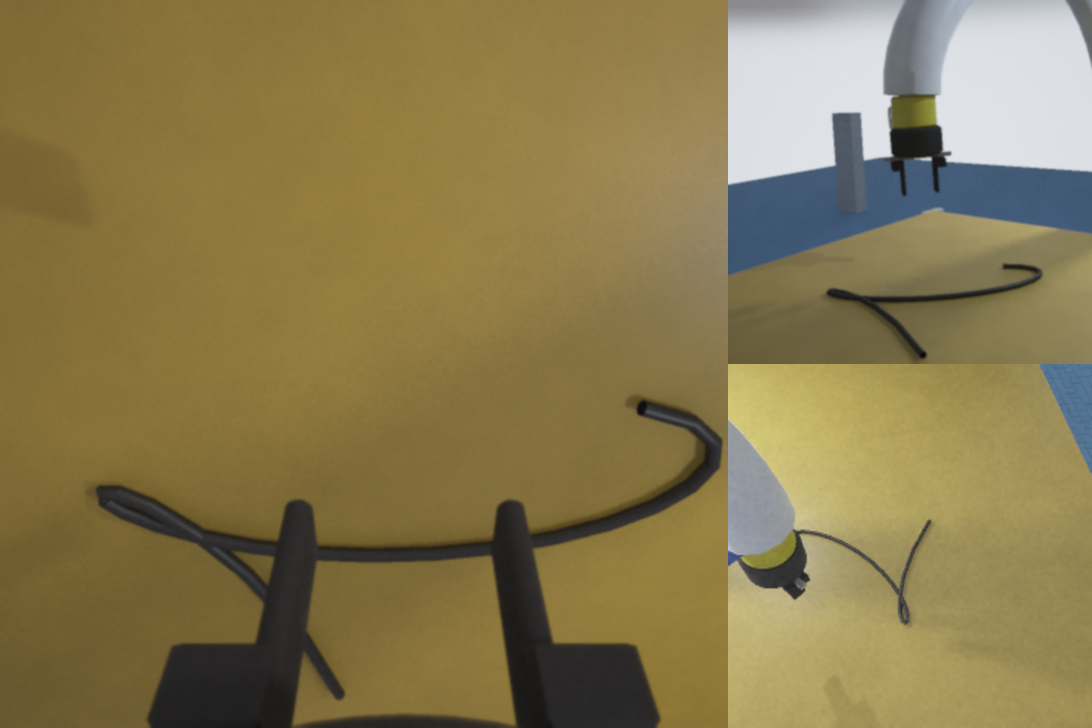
the surface at (105,590) camera range	309 mm
camera depth of the surface at (238,15)	164 mm
the surface at (135,45) distance from lens	169 mm
range to the surface at (530,105)	173 mm
